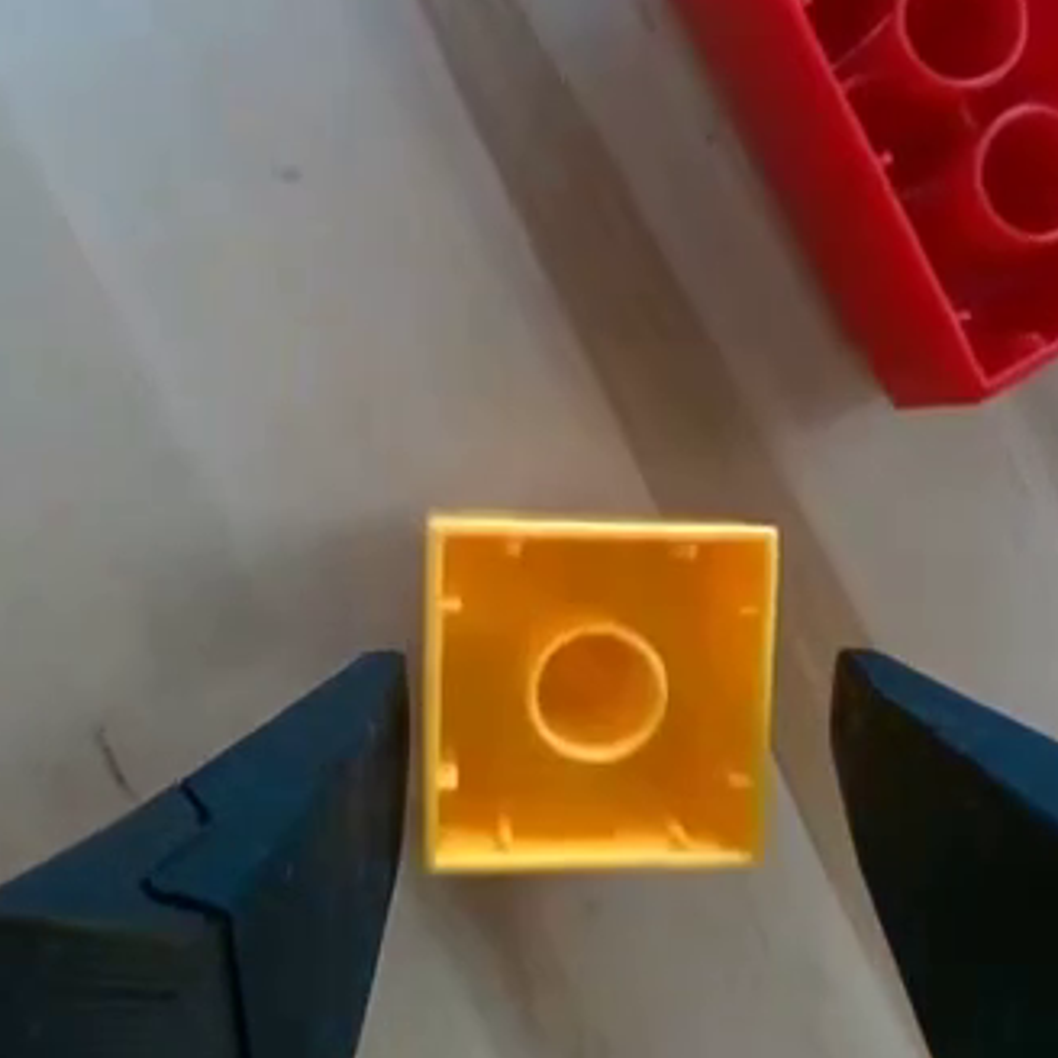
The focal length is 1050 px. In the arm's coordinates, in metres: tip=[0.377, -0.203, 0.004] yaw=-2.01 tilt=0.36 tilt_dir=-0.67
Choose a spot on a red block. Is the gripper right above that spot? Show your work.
Red block: at (940, 62)
Where the gripper would land: (635, 694)
Offset right in the picture ≈ 0.028 m
Offset up in the picture ≈ 0.063 m
Picture right, in the arm's axes = (cos(yaw), sin(yaw)) = (cos(-2.01), sin(-2.01)) = (-0.425, -0.905)
Picture up, in the arm's axes = (-sin(yaw), cos(yaw)) = (0.905, -0.425)
Move = offset right × picture right + offset up × picture up = 0.028 × (-0.425, -0.905) + 0.063 × (0.905, -0.425) = (0.045, -0.052) m
New position = tip + move = (0.377, -0.203) + (0.045, -0.052) = (0.422, -0.255) m
Distance to move = √(0.045² + (-0.052)²) = 0.069 m
Lined up (within 0.02 m)? 0.069 ≥ 0.02, so no
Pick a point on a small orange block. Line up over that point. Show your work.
Small orange block: at (595, 753)
Where the gripper would land: (635, 694)
Offset right in the picture ≈ -0.005 m
Offset up in the picture ≈ -0.003 m
Picture right, in the arm's axes = (cos(yaw), sin(yaw)) = (cos(-2.01), sin(-2.01)) = (-0.425, -0.905)
Picture up, in the arm's axes = (-sin(yaw), cos(yaw)) = (0.905, -0.425)
Move = offset right × picture right + offset up × picture up = -0.005 × (-0.425, -0.905) + (-0.003) × (0.905, -0.425) = (-0.001, 0.006) m
New position = tip + move = (0.377, -0.203) + (-0.001, 0.006) = (0.376, -0.197) m
Distance to move = √((-0.001)² + 0.006²) = 0.006 m
Lined up before the move (within 0.02 m)? 0.006 < 0.02, so yes
